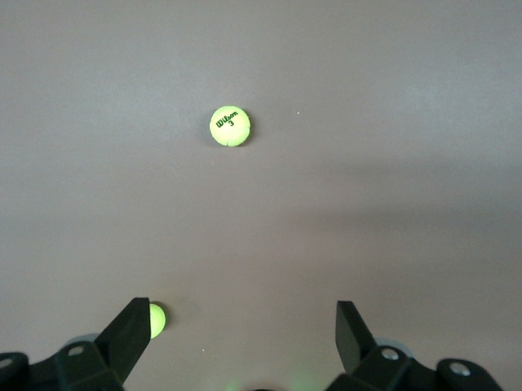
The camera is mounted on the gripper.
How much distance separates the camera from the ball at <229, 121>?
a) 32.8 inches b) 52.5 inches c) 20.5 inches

c)

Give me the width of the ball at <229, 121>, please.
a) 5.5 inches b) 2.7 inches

b)

